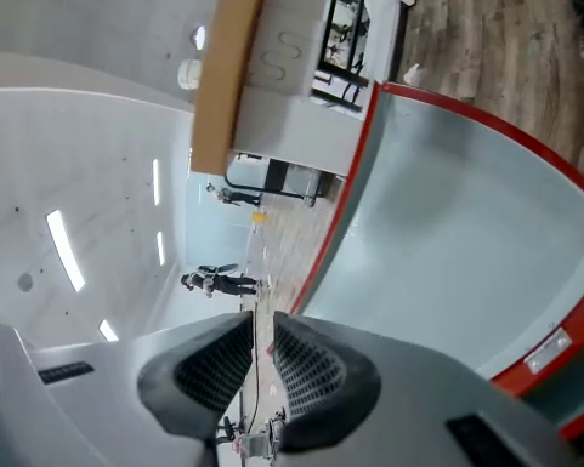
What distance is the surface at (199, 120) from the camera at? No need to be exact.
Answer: 0.1 m
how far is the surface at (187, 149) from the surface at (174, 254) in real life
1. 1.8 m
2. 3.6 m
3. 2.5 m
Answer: 2. 3.6 m
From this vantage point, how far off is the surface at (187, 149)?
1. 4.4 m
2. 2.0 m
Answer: 1. 4.4 m
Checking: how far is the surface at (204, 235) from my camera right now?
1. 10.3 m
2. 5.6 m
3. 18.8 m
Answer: 2. 5.6 m
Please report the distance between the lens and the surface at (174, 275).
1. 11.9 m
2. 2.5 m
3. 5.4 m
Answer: 3. 5.4 m
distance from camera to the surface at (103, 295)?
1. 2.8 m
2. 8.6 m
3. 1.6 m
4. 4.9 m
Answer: 1. 2.8 m
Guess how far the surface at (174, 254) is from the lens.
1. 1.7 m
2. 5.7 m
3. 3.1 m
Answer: 2. 5.7 m
